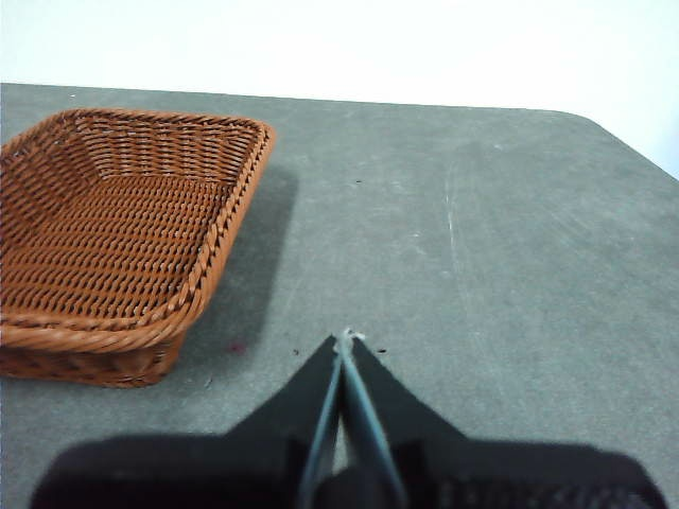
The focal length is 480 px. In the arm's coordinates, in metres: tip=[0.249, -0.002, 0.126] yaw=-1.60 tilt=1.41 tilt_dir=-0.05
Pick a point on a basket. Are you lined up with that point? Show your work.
Basket: pixel (218, 244)
Going straight down, the gripper lands: below the picture
Error right in the picture ≈ -0.069 m
Error up in the picture ≈ 0.132 m
Picture right, in the arm's axes = (cos(yaw), sin(yaw)) = (cos(-1.60), sin(-1.60)) = (-0.029, -1.000)
Picture up, in the arm's axes = (-sin(yaw), cos(yaw)) = (1.000, -0.029)
Move = error right × picture right + error up × picture up = -0.069 × (-0.029, -1.000) + 0.132 × (1.000, -0.029) = (0.134, 0.065) m
New position = tip + move = (0.249, -0.002) + (0.134, 0.065) = (0.383, 0.063) m
Distance to move = √(0.134² + 0.065²) = 0.149 m
Lined up (within 0.02 m)? 0.149 ≥ 0.02, so no
